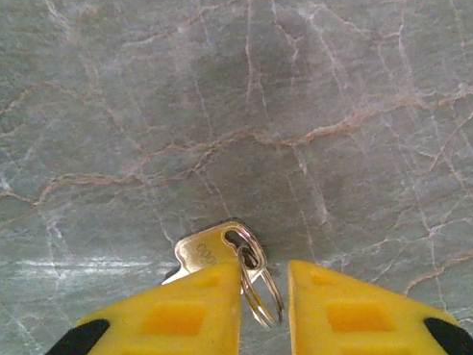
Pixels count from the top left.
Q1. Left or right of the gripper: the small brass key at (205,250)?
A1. Left

